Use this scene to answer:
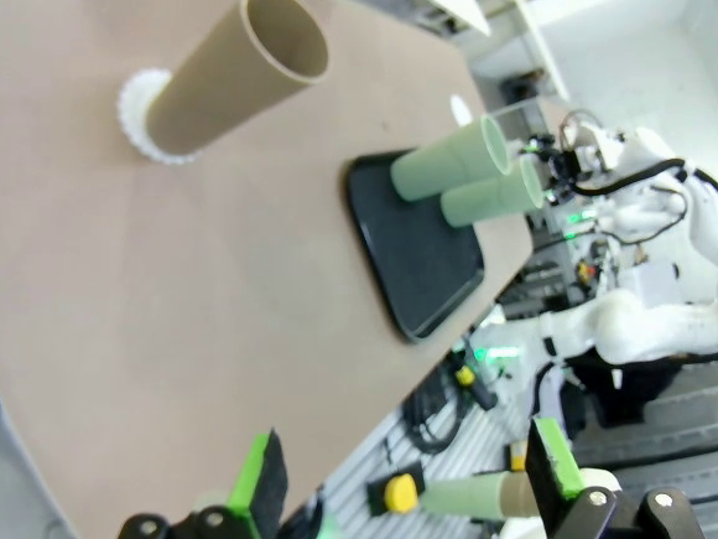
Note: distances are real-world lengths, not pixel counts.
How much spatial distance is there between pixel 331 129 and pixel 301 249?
22.2 centimetres

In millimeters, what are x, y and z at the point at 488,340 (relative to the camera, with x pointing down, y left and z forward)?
(177, -327, 1095)

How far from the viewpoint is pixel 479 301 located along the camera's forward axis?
30.98 inches

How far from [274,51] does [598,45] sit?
418.5cm

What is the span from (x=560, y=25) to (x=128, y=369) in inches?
152.39

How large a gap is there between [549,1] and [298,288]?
3.631 m

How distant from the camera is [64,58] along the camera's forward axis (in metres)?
0.315

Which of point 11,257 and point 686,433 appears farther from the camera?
point 686,433

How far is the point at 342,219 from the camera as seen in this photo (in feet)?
1.978

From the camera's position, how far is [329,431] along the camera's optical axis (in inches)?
18.37

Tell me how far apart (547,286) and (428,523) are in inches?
93.32

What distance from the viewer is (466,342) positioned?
1.006 meters

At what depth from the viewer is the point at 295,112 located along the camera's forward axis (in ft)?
1.901

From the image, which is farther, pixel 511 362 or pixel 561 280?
pixel 561 280

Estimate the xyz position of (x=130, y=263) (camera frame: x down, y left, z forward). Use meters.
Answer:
(-0.006, 0.191, 0.344)

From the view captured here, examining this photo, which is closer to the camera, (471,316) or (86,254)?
(86,254)

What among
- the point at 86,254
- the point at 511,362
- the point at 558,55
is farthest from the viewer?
the point at 558,55

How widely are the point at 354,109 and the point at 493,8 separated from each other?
141.09 inches

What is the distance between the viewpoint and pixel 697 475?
2271mm

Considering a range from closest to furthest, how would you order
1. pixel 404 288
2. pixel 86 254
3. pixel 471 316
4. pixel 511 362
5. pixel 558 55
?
1. pixel 86 254
2. pixel 404 288
3. pixel 471 316
4. pixel 511 362
5. pixel 558 55

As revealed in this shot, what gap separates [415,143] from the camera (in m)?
0.744

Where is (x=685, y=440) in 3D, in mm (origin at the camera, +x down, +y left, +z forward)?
(1325, -2586, 2713)

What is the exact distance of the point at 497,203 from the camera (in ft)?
2.217
